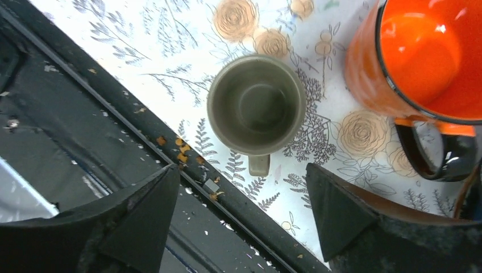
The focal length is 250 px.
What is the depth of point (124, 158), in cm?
24.4
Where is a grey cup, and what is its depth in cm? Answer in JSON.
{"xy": [256, 96], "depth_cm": 20.7}
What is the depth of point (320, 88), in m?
0.205
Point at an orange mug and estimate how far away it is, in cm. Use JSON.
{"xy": [414, 60], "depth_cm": 18.7}
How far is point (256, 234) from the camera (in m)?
0.228
